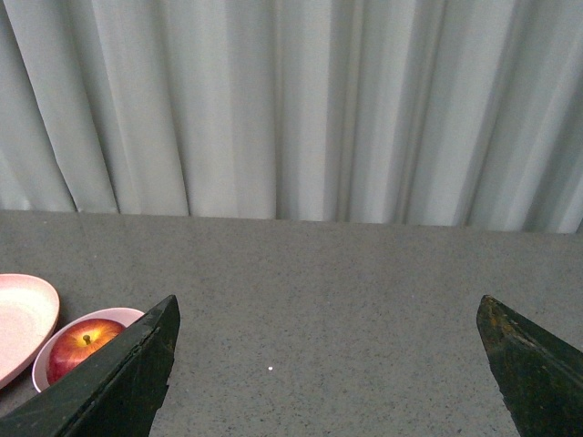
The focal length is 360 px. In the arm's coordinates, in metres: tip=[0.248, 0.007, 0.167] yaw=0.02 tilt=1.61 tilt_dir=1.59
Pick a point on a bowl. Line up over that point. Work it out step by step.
Bowl: pixel (126, 316)
Where the gripper would land: below the picture
Error right in the picture ≈ -0.209 m
Error up in the picture ≈ 0.250 m
Picture right, in the arm's axes = (cos(yaw), sin(yaw)) = (cos(0.02), sin(0.02)) = (1.000, 0.020)
Picture up, in the arm's axes = (-sin(yaw), cos(yaw)) = (-0.020, 1.000)
Move = error right · picture right + error up · picture up = -0.209 · (1.000, 0.020) + 0.250 · (-0.020, 1.000) = (-0.214, 0.246) m
Target = tip + move = (0.248, 0.007) + (-0.214, 0.246) = (0.034, 0.253) m
Distance to move = √((-0.214)² + 0.246²) = 0.326 m
Lined up already (within 0.02 m)? 0.326 ≥ 0.02, so no
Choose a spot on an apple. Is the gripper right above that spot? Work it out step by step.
Apple: pixel (89, 334)
Where the gripper would land: below the picture
Error right in the picture ≈ -0.222 m
Error up in the picture ≈ 0.199 m
Picture right, in the arm's axes = (cos(yaw), sin(yaw)) = (cos(0.02), sin(0.02)) = (1.000, 0.020)
Picture up, in the arm's axes = (-sin(yaw), cos(yaw)) = (-0.020, 1.000)
Move = error right · picture right + error up · picture up = -0.222 · (1.000, 0.020) + 0.199 · (-0.020, 1.000) = (-0.226, 0.195) m
Target = tip + move = (0.248, 0.007) + (-0.226, 0.195) = (0.022, 0.202) m
Distance to move = √((-0.226)² + 0.195²) = 0.298 m
Lined up (within 0.02 m)? 0.298 ≥ 0.02, so no
